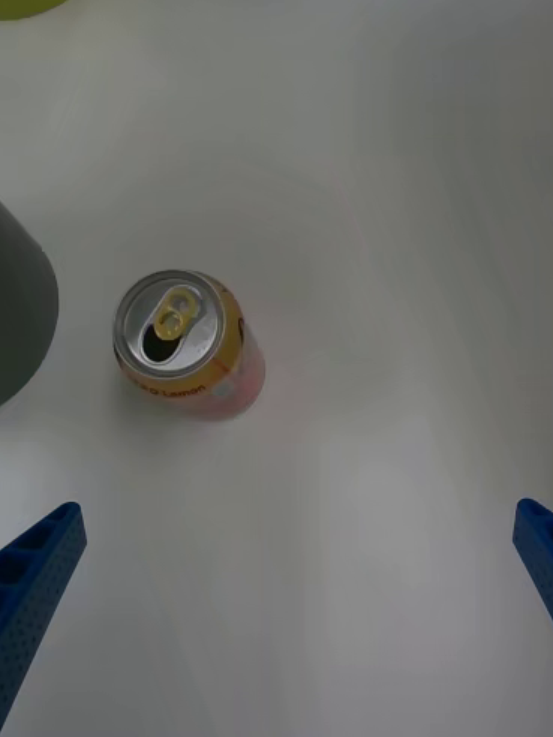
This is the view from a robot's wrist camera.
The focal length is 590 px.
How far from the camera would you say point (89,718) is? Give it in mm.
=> Roughly 366 mm from the viewpoint.
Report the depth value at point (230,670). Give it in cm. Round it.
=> Maybe 36 cm.
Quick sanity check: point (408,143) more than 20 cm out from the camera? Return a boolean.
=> True
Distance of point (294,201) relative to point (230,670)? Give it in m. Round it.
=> About 0.31 m.
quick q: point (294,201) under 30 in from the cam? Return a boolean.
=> True
